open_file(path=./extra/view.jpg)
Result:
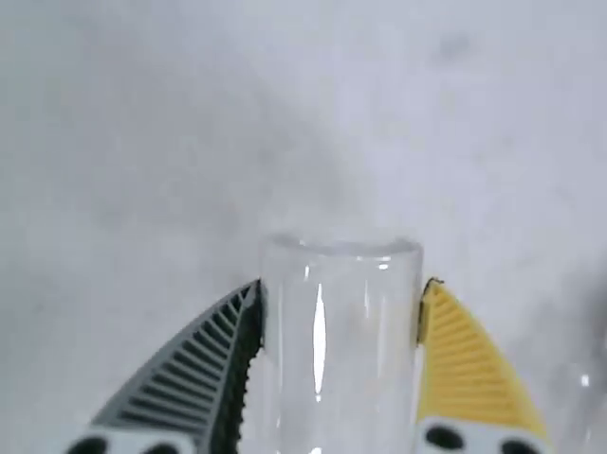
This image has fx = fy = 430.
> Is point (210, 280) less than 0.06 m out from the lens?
no
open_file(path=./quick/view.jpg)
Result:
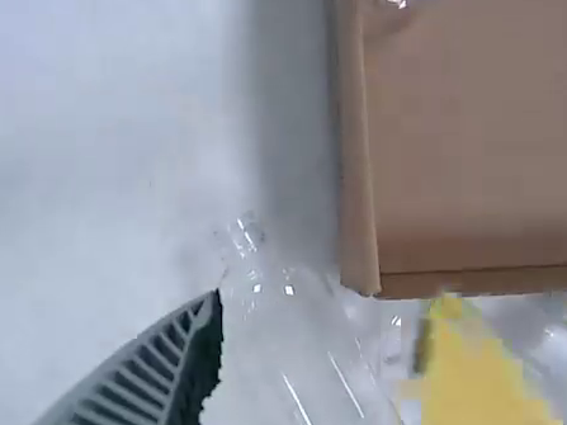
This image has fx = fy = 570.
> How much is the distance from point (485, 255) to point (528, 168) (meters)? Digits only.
0.039
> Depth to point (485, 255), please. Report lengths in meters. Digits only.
0.233
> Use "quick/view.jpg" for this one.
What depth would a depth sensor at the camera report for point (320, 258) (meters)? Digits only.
0.229
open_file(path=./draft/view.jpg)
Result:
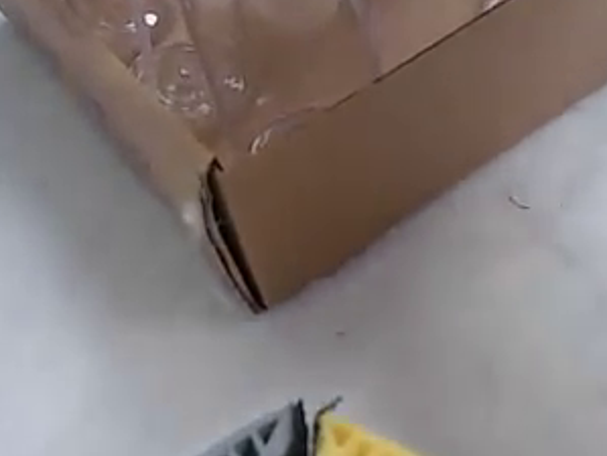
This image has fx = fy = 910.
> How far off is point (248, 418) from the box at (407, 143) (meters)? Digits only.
0.073
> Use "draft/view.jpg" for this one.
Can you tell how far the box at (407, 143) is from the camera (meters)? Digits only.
0.211
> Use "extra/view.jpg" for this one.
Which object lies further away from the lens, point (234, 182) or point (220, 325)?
point (234, 182)
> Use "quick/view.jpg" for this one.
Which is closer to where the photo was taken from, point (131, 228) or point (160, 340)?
point (160, 340)
